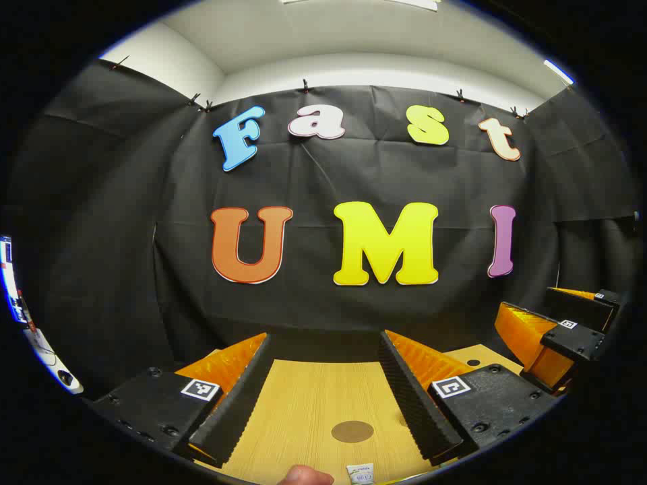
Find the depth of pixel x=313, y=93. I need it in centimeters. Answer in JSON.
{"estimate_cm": 73}
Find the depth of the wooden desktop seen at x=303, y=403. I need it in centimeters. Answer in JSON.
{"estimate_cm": 39}
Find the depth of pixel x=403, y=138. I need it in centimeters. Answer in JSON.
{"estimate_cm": 66}
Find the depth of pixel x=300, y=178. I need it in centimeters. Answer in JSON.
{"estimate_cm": 68}
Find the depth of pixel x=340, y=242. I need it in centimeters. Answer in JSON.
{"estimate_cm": 63}
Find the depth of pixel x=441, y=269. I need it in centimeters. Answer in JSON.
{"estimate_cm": 60}
